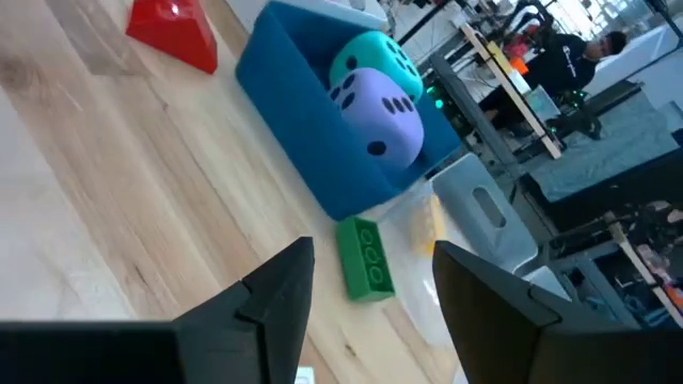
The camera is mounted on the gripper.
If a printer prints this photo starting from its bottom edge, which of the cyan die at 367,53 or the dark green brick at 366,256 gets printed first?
the dark green brick
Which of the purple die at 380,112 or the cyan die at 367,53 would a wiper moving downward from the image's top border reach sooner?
the cyan die
